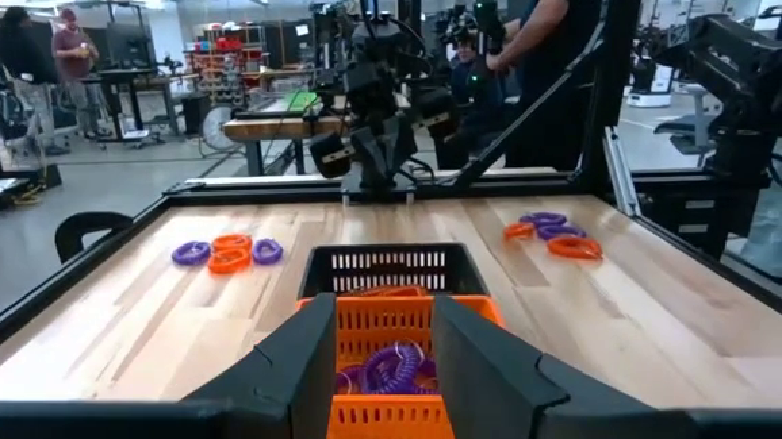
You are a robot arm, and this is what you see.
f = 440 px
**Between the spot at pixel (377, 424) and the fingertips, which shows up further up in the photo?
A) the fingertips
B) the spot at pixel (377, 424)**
A) the fingertips

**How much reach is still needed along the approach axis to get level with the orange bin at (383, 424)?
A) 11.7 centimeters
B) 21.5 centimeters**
A) 11.7 centimeters

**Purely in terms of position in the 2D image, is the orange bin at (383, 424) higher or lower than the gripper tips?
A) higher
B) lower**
B) lower

